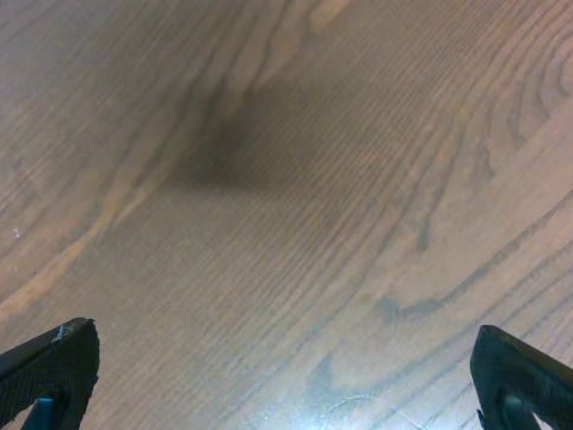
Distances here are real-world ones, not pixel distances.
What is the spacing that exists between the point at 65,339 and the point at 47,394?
11 mm

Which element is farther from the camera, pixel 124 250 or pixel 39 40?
pixel 39 40

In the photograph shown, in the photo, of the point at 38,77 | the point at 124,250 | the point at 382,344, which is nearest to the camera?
the point at 382,344

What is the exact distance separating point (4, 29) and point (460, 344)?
458 millimetres

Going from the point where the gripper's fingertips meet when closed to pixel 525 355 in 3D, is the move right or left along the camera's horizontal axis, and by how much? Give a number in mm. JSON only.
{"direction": "right", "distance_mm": 49}

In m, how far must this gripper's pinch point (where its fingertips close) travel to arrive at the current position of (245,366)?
0.197

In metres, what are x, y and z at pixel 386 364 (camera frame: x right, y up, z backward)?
(0.069, -0.105, -0.271)

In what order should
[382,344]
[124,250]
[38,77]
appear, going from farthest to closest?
1. [38,77]
2. [124,250]
3. [382,344]

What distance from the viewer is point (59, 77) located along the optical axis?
1.070ft

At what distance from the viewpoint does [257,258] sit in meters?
0.288

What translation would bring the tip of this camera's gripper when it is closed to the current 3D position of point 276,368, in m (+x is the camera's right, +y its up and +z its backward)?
(-0.006, -0.074, -0.179)

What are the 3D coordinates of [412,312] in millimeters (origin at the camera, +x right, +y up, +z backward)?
(89, -69, -276)

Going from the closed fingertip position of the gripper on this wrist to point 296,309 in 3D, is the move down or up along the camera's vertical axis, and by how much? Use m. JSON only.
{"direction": "down", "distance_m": 0.034}

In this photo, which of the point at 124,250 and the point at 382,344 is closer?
the point at 382,344

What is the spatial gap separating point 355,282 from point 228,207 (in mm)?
110

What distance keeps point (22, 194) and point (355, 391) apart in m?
0.300

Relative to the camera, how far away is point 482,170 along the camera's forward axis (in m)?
0.291

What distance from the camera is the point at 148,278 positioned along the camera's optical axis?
29.1 cm

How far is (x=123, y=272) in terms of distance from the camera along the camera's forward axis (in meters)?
0.293

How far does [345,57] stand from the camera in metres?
0.312

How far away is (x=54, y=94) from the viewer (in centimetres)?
32.3

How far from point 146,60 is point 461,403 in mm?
356

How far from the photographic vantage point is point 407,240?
28.5cm

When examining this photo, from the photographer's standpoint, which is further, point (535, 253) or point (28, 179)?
point (28, 179)

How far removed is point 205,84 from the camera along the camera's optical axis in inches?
12.44

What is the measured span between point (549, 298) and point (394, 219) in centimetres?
12.0

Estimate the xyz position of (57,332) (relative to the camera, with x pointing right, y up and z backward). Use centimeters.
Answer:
(-4.9, -2.5, -8.2)
